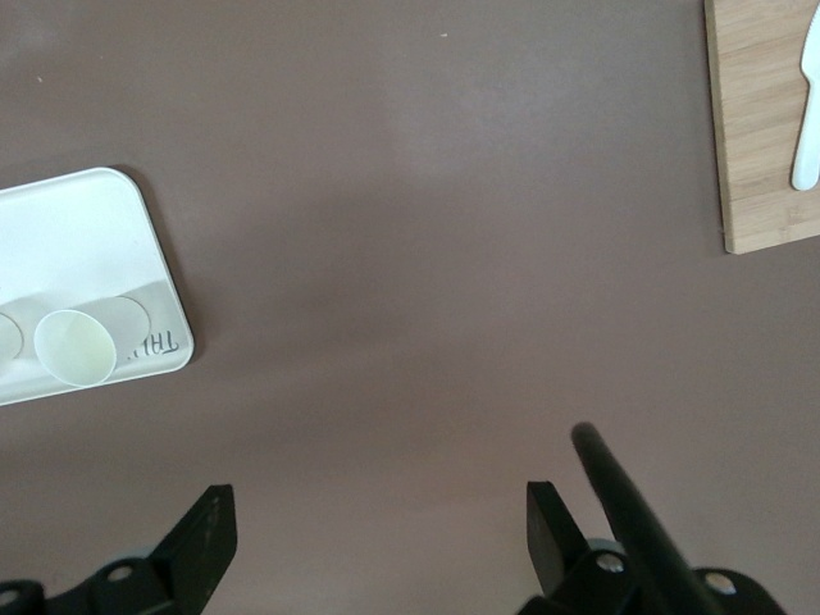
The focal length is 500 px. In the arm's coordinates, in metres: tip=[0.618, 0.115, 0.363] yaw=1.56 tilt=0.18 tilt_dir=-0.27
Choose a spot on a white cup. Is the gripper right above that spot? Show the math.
White cup: pixel (81, 342)
Spot straight below the gripper: (414, 266)
Error right in the picture ≈ -0.316 m
Error up in the picture ≈ -0.058 m
Picture right, in the arm's axes = (cos(yaw), sin(yaw)) = (cos(1.56), sin(1.56)) = (0.011, 1.000)
Picture up, in the arm's axes = (-sin(yaw), cos(yaw)) = (-1.000, 0.011)
Move = error right · picture right + error up · picture up = -0.316 · (0.011, 1.000) + (-0.058) · (-1.000, 0.011) = (0.055, -0.317) m
New position = tip + move = (0.618, 0.115) + (0.055, -0.317) = (0.673, -0.202) m
Distance to move = √(0.055² + (-0.317)²) = 0.322 m
Lined up (within 0.02 m)? 0.322 ≥ 0.02, so no
